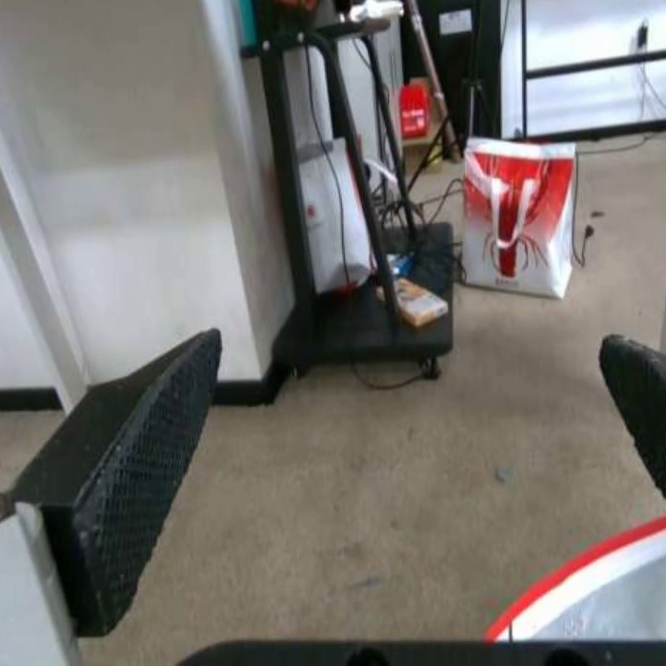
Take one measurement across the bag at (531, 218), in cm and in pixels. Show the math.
Actual span: about 27.7 cm
Edge pixels: (464, 215), (573, 220)
Apparent span = sqrt((573 - 464)^2 + (220 - 215)^2) = 109 px
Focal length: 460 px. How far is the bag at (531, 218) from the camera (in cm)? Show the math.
Depth = focal length * actual span / apparent span = 460 * 27.7 / 109 = 116.9 cm
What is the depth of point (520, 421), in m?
0.866
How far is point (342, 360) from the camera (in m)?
1.018
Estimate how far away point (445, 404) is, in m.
0.935
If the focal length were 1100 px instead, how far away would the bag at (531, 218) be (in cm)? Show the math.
Depth = focal length * actual span / apparent span = 1100 * 27.7 / 109 = 279.5 cm
